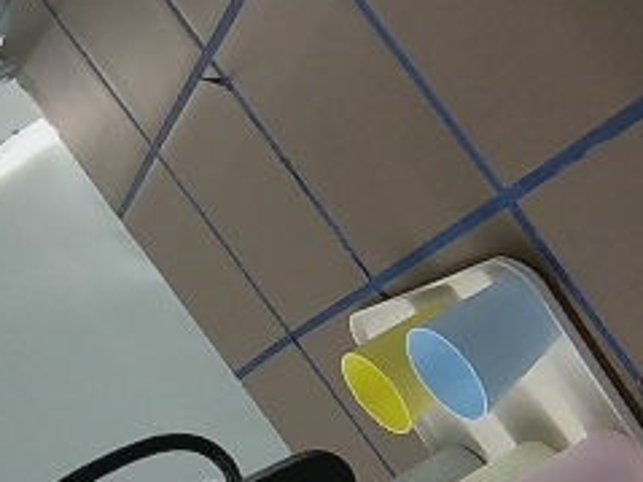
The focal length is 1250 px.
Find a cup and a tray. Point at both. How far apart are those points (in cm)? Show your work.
Cup: at (474, 351), depth ≈ 82.1 cm
Tray: at (563, 399), depth ≈ 91.2 cm
Gap across the image ≈ 9.2 cm
Depth gap = 91.2 − 82.1 = 9.1 cm
Straight-line distance = √(gap across the image² + depth gap²) = √(9.2² + 9.1²) = 12.9 cm
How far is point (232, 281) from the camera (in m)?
1.33
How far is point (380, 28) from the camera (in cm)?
82.3
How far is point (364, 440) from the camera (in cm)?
128.6
